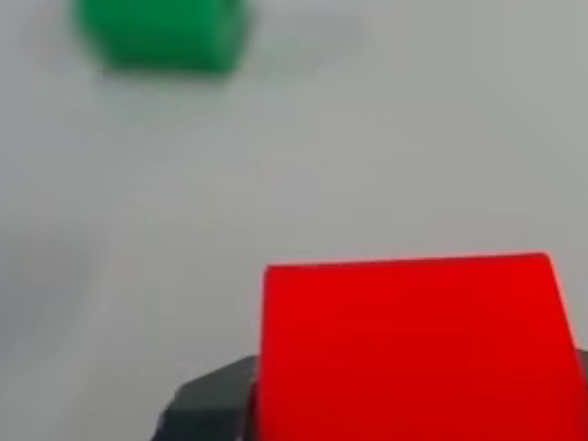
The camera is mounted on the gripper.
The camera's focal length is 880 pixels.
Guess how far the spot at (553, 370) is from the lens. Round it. 7 cm
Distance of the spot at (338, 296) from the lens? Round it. 8 cm
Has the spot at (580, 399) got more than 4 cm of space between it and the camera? yes
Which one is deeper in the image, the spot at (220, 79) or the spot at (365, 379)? the spot at (220, 79)
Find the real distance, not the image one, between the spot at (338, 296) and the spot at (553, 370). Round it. 2 cm
